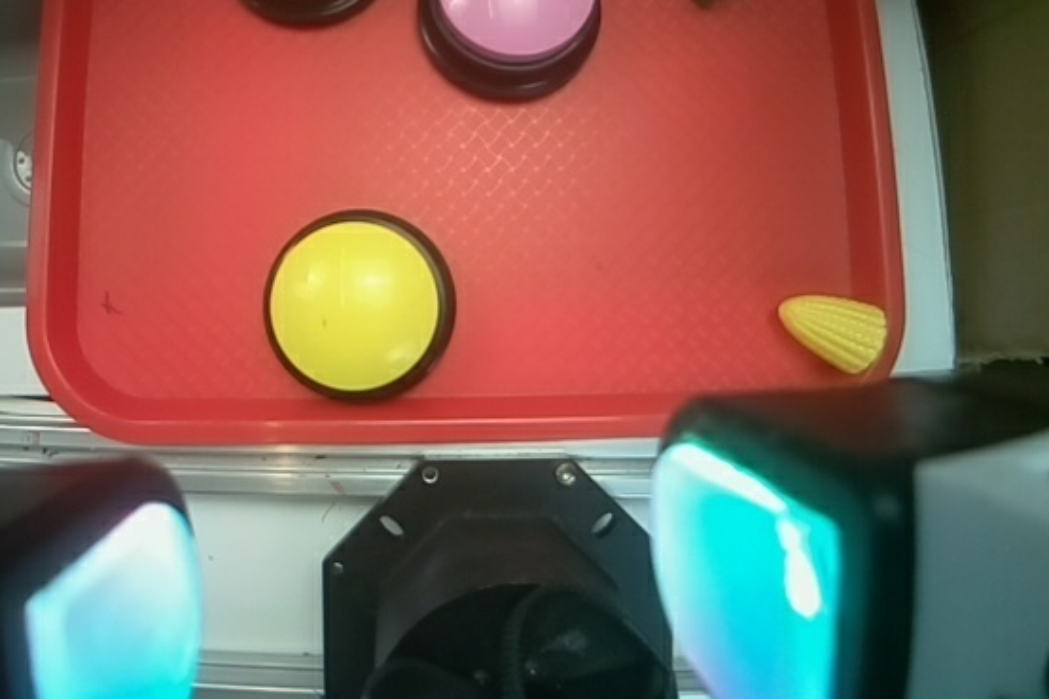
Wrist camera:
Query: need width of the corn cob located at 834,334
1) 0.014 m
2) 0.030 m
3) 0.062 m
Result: 2
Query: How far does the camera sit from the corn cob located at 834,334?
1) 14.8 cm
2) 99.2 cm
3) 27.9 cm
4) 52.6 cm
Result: 3
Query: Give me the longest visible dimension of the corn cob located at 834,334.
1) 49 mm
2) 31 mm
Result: 1
